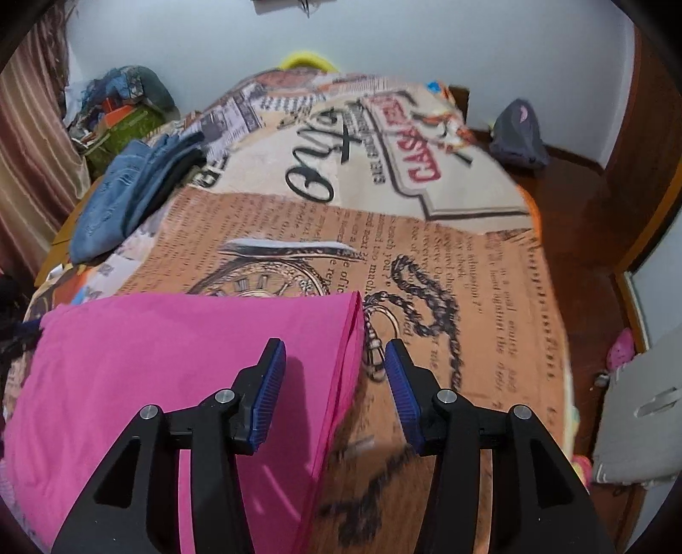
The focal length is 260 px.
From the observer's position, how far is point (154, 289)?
8.06 inches

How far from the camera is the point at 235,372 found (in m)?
0.129

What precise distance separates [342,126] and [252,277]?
233mm

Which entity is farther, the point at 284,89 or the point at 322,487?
the point at 284,89

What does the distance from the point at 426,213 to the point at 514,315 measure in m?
0.127

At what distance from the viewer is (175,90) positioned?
1.101 meters

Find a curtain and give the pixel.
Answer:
(29, 140)

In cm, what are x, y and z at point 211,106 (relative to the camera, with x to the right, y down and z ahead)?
(-33.3, -47.9, 54.2)

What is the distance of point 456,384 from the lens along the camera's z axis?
15.6 centimetres

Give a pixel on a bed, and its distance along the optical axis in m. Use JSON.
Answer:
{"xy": [491, 264], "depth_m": 0.211}

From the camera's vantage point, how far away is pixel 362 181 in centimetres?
26.1

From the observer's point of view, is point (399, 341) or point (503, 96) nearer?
point (399, 341)

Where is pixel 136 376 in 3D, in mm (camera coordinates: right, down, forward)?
(-123, 59, 123)

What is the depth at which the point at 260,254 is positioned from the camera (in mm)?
227

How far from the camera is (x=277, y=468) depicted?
98 mm

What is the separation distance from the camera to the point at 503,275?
0.203 m

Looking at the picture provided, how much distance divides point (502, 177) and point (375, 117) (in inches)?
7.29

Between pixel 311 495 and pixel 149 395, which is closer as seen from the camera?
pixel 311 495

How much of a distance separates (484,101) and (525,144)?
15.12 inches
